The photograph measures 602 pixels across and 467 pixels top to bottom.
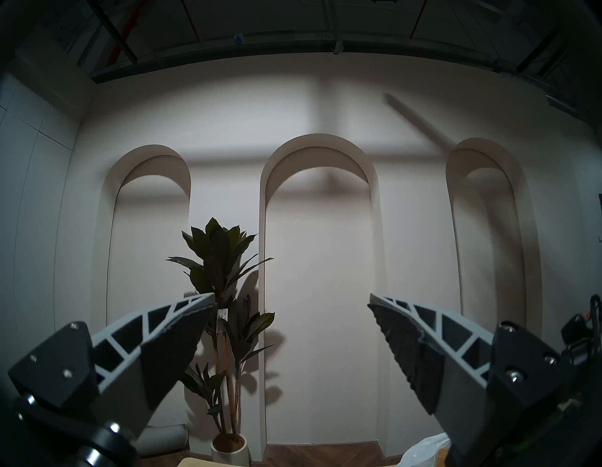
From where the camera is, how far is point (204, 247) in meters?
1.135

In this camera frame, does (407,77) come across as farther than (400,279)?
Yes

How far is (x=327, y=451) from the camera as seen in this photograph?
1303 millimetres

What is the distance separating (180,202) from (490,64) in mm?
3130

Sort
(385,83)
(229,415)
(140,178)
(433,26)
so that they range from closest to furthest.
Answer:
(229,415) < (385,83) < (140,178) < (433,26)

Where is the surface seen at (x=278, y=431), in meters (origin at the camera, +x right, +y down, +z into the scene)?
(-0.131, 1.401, 1.421)

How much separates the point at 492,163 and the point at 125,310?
3.230 m

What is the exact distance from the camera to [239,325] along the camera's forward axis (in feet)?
4.265

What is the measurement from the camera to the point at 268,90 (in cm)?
166.7

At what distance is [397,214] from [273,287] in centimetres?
97.7

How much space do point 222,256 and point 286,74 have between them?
1.497 metres

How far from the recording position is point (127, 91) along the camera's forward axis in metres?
1.739

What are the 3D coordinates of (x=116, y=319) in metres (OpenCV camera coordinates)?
(-1.398, 0.674, 1.565)

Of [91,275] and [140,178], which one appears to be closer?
[91,275]

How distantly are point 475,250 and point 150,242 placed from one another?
2.485m

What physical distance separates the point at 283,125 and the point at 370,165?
0.677 m

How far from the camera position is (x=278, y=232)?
1.666 meters

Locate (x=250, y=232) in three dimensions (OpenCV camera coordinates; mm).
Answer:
(-297, 2, 1470)

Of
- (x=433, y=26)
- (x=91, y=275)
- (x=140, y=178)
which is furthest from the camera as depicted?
(x=433, y=26)

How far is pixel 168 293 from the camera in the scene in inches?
62.27

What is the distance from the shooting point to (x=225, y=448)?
1.094 meters

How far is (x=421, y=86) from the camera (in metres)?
1.647
